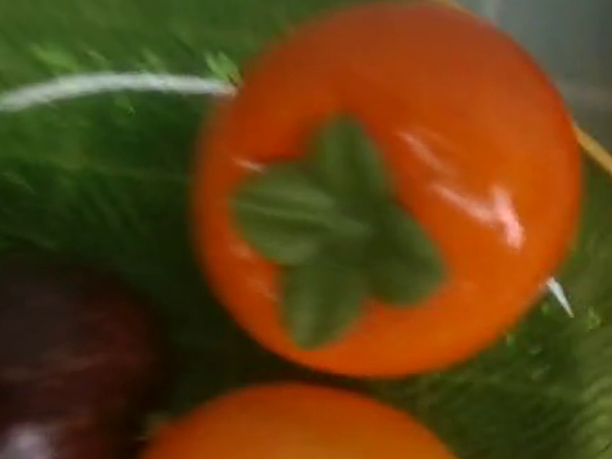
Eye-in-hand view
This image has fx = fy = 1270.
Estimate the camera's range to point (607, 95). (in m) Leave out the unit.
0.334
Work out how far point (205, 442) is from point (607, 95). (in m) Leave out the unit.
0.146
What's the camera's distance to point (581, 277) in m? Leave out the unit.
0.311
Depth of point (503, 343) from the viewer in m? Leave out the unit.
0.317
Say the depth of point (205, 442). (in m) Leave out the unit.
0.264
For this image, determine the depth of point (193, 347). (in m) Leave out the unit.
0.317
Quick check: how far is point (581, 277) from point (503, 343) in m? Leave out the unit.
0.026
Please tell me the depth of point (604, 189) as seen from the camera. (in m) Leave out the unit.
0.298
